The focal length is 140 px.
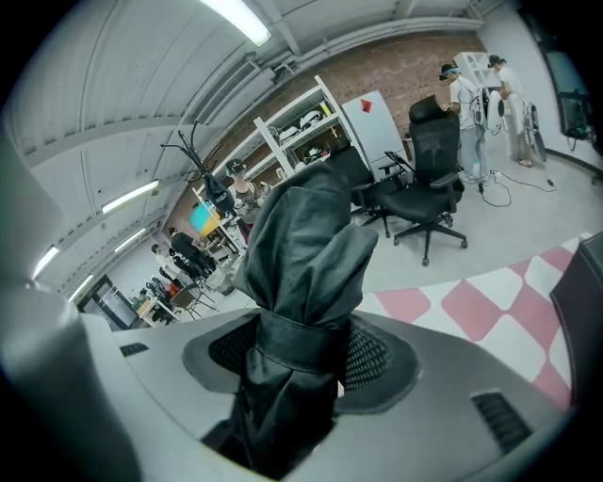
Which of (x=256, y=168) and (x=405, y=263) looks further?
(x=256, y=168)

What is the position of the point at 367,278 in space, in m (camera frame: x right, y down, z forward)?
(0.621, 0.361, 1.211)

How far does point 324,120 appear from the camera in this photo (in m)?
1.496

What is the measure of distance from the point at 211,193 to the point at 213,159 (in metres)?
2.951

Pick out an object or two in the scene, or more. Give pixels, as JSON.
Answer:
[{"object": "umbrella", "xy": [311, 244]}, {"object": "checked cloth", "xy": [490, 302]}]

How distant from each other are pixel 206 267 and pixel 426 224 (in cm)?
406.0

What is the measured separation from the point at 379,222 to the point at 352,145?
106.9cm

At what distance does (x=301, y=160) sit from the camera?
2.411 metres

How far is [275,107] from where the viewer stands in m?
2.002

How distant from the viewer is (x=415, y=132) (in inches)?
32.75

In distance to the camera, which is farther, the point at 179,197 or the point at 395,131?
the point at 179,197

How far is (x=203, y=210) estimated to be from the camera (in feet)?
10.290

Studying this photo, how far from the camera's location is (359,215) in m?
2.158

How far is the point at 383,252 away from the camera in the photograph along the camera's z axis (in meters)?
1.315

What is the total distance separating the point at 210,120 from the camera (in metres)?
1.729

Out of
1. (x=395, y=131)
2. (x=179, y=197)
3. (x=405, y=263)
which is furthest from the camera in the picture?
(x=179, y=197)

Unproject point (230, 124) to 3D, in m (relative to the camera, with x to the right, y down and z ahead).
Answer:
(-1.380, -2.260, 2.195)

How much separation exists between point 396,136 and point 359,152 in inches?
22.36
